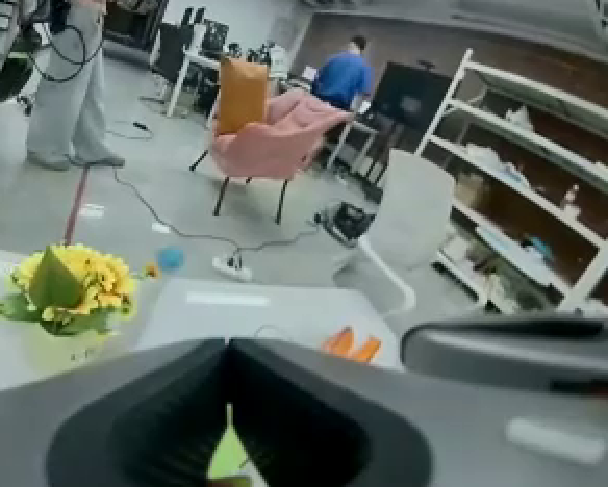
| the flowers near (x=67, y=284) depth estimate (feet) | 1 |
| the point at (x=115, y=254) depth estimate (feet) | 4 |
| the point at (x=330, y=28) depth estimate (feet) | 18 |
